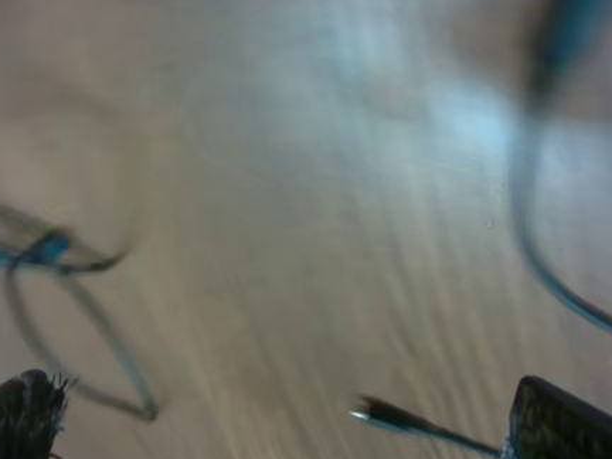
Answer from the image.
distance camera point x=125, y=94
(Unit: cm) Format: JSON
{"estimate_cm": 23.3}
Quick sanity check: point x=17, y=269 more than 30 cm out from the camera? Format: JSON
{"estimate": true}
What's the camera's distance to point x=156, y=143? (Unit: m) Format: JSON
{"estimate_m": 0.242}
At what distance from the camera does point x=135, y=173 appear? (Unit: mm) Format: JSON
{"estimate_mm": 258}
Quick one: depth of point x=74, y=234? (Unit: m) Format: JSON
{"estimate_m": 0.307}
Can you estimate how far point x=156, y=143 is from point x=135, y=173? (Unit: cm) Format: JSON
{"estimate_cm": 2.8}
